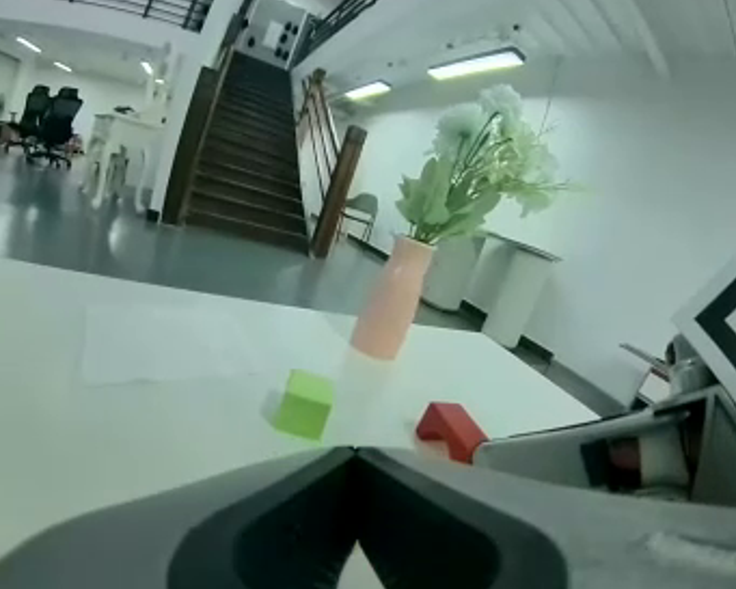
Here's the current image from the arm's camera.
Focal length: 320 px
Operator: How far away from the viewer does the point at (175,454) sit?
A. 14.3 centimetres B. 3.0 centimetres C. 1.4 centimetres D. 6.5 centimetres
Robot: A.
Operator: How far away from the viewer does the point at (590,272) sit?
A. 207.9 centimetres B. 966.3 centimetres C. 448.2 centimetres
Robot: A.
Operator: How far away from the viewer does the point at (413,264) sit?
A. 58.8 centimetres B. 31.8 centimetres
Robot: B.
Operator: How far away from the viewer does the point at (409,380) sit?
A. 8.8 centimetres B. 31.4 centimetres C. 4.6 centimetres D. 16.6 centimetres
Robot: B.
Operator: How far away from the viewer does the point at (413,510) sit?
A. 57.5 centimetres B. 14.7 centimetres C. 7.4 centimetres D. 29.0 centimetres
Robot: C.
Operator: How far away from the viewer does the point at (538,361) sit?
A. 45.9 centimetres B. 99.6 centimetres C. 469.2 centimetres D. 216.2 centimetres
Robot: D.
